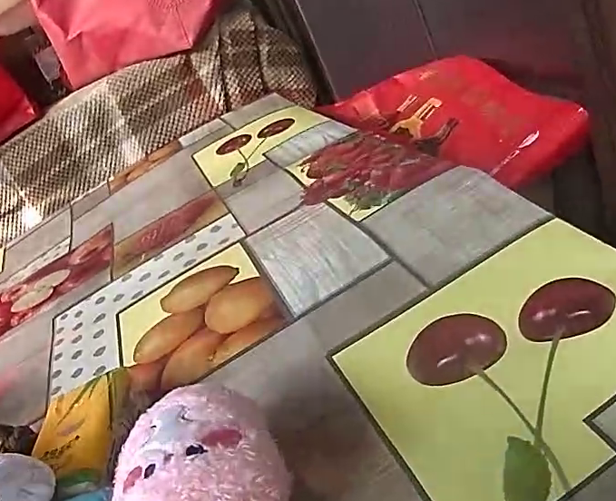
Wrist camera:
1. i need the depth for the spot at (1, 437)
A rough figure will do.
26 centimetres from the camera.
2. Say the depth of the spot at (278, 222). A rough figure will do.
It's 38 centimetres away.
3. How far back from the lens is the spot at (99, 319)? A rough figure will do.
The spot at (99, 319) sits about 37 centimetres away.
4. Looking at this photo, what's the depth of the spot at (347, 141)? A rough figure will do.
The depth is 45 centimetres.
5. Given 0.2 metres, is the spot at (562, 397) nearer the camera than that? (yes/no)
yes
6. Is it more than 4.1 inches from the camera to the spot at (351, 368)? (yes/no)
yes
